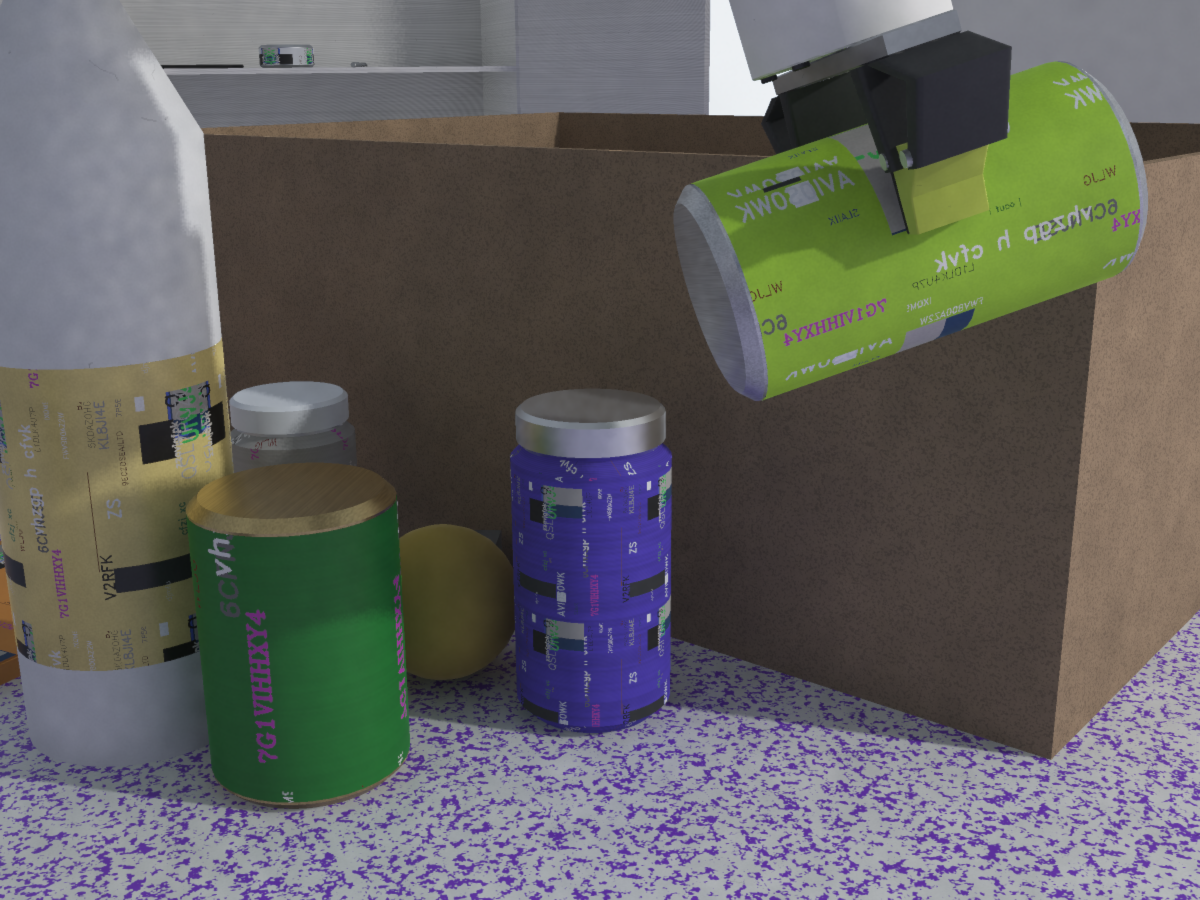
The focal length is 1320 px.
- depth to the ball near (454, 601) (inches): 21.1
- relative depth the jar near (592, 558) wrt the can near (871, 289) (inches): 5.5
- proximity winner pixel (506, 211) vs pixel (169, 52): pixel (506, 211)
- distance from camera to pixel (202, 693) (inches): 20.1
